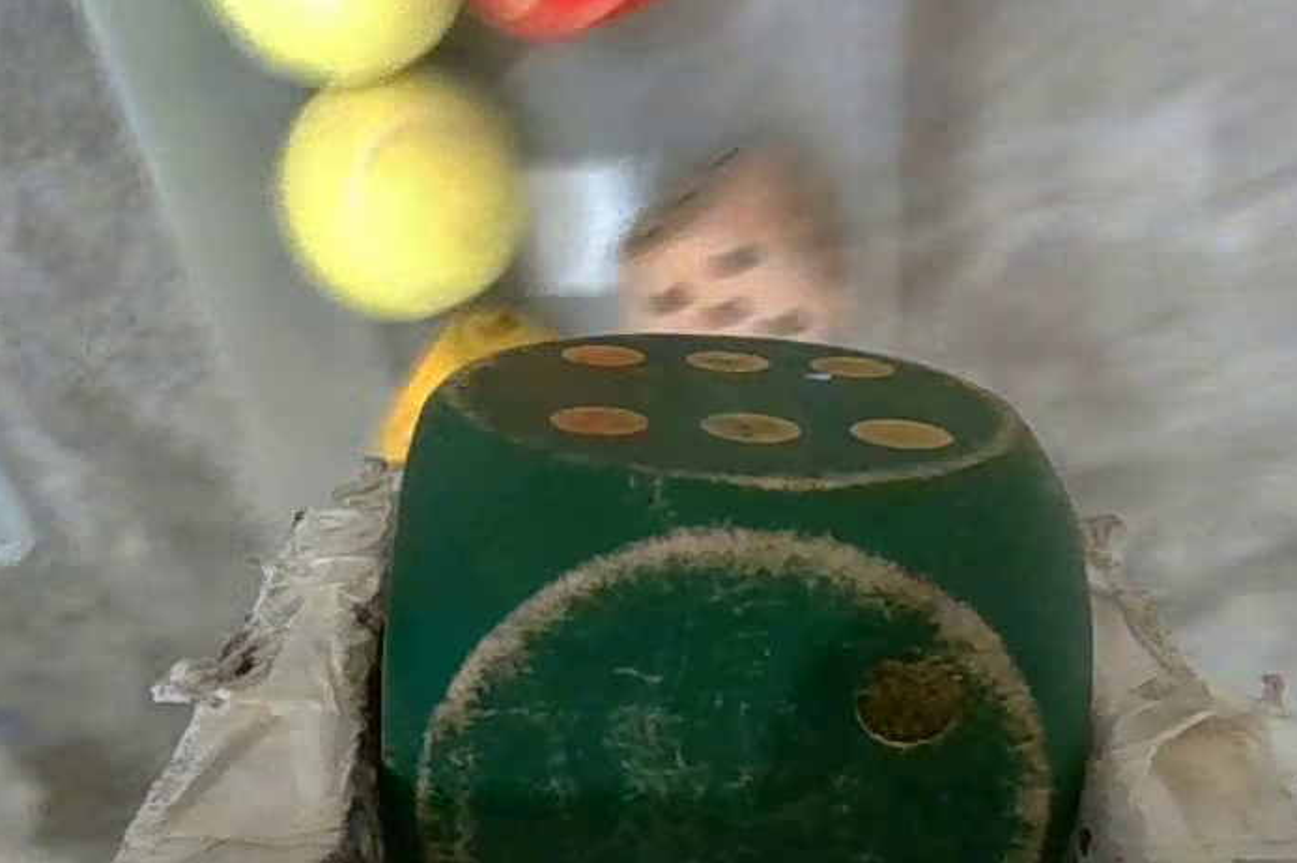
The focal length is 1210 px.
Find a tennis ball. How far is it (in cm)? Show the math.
Position in the image: (402, 210)
Edge pixels: (281, 222), (520, 174)
Apparent size = √((520 - 281)² + (222 - 174)²) = 244 px
Real size ≈ 6.6 cm
Distance = focal length · real size / apparent size = 1210 · 6.6 / 244 = 32.7 cm
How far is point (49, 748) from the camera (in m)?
0.636
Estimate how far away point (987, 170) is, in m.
0.323
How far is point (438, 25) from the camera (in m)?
0.288
